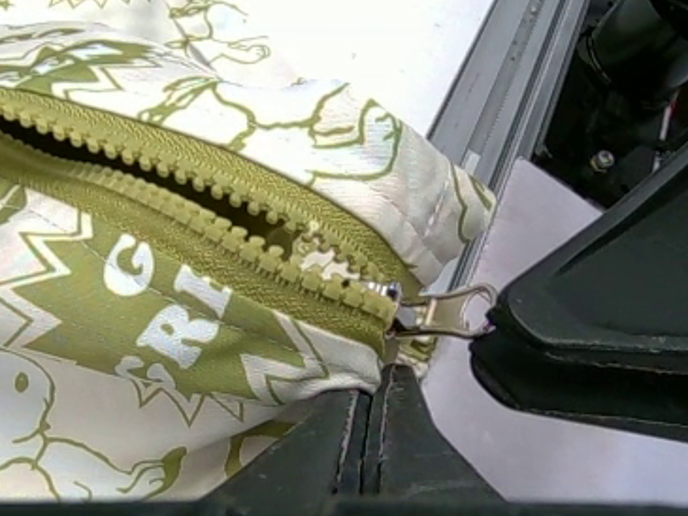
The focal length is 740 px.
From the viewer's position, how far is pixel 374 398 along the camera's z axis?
0.122 m

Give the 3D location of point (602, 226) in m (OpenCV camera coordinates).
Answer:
(0.046, -0.006, 0.128)

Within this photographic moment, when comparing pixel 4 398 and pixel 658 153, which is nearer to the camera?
pixel 4 398

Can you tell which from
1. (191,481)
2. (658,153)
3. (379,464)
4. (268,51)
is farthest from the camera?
(658,153)

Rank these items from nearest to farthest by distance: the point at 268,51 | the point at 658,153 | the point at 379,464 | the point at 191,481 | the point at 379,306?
the point at 379,464, the point at 379,306, the point at 191,481, the point at 268,51, the point at 658,153

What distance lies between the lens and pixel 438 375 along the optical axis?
0.315 m

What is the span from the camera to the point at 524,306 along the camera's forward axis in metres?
0.118

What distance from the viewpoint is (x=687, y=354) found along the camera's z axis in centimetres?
11.4

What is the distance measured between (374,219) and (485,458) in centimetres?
20.6

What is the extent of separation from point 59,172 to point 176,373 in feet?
0.142

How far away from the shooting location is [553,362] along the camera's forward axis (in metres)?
0.128

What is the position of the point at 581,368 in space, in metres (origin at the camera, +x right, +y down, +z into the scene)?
(0.042, 0.020, 0.128)

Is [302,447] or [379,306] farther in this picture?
[379,306]

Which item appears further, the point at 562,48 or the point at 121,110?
the point at 562,48

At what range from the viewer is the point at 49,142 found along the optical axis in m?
0.144

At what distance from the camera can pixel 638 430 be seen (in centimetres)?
13.3

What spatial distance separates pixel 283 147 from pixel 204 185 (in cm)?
1.5

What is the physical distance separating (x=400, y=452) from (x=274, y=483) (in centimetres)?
1.8

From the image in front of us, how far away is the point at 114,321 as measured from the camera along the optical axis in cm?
12.9

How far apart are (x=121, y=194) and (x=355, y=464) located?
0.066 metres

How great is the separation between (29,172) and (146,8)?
22.1 cm

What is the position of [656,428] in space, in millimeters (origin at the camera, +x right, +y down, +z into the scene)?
(58, 31, 131)

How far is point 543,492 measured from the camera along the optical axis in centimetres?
31.0
